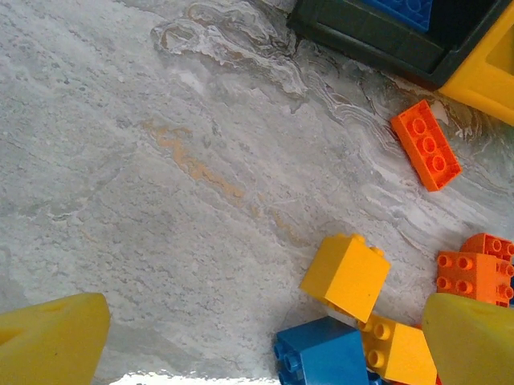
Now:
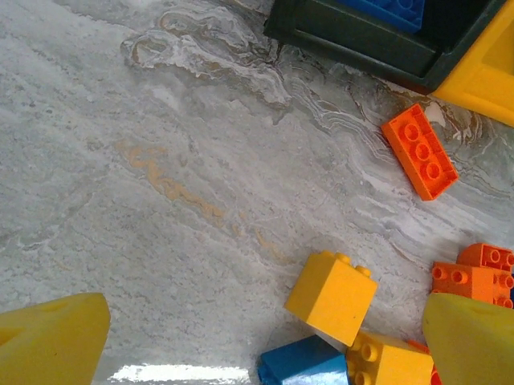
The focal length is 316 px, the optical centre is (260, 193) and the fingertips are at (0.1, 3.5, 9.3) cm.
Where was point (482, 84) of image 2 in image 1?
[484, 82]
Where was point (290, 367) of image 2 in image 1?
[307, 341]
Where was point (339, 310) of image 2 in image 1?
[355, 287]
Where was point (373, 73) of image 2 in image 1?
[383, 70]
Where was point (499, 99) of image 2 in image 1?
[500, 97]
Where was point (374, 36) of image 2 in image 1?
[388, 32]
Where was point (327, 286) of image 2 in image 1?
[343, 265]
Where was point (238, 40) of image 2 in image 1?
[259, 33]
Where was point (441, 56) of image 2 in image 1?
[449, 53]
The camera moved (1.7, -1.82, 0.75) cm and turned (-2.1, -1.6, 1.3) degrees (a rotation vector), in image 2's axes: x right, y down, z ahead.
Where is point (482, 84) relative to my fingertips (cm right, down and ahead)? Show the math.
Same point in image 1: (484, 82)
Lens distortion: small
With the camera's turn undone = (484, 82) rotated by (2.1, 1.6, -1.3) degrees = (498, 61)
Shift in y = 61 - 84 = -23 px
Pixels from centre = 61 - 193 = -132 px
Depth = (focal length * move down - pixels from centre * move ahead) / shift = (316 * (-1.82) - (-132) * 0.75) / (-23) = (-575.12 - (-99)) / (-23) = -476.12 / (-23) = 20.7 cm
Right of the camera ~ 14.7 cm
Down from the camera ~ -7.2 cm
Offset = (right, down, depth) - fingertips = (14.7, -7.2, 20.7) - (0.1, 3.5, 9.3) = (14.6, -10.7, 11.4) cm
Is that point where the fingertips would close? no
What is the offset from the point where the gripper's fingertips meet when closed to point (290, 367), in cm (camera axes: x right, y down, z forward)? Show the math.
Same point in image 1: (307, 341)
Lens distortion: small
With the camera's turn undone = (307, 341) rotated by (2.1, 1.6, -1.3) degrees = (318, 327)
Shift in y = 327 - 367 = -40 px
Pixels from centre = 327 - 193 = 134 px
Depth = (focal length * move down - pixels from centre * move ahead) / shift = (316 * (-1.82) - 134 * 0.75) / (-40) = (-575.12 - 100.5) / (-40) = -675.62 / (-40) = 16.9 cm
Right of the camera ~ 1.6 cm
Down from the camera ~ 9.5 cm
Offset = (right, down, depth) - fingertips = (1.6, 9.5, 16.9) - (0.1, 3.5, 9.3) = (1.5, 6.0, 7.6) cm
Is that point where the fingertips would close? no
